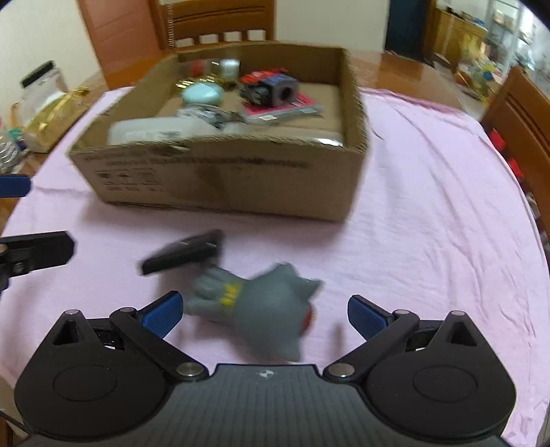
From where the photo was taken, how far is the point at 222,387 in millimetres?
54

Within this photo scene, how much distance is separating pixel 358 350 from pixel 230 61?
0.350 meters

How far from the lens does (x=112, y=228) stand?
215mm

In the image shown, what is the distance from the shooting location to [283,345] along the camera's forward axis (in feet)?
0.416

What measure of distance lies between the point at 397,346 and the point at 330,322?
91 millimetres

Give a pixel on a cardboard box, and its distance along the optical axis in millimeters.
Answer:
(223, 179), 176 millimeters

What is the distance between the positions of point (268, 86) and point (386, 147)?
0.142 meters

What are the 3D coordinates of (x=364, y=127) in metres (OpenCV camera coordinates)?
(0.065, -0.072, 0.152)

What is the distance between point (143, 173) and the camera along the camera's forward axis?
0.594 feet

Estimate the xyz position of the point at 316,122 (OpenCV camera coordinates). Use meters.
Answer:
(0.052, -0.119, 0.248)

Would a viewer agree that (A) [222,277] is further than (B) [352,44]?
No

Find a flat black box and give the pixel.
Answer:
[182, 252]

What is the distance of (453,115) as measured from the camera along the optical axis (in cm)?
28.6

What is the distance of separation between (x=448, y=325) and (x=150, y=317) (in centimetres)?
12.4

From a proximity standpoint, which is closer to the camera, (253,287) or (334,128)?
(253,287)

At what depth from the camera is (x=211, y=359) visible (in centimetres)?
15.4

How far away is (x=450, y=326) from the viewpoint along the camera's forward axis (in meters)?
0.074

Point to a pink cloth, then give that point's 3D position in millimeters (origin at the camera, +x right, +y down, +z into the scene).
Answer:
(429, 224), at (144, -10, 195)

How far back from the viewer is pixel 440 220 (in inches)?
7.70

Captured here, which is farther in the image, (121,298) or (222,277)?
(121,298)
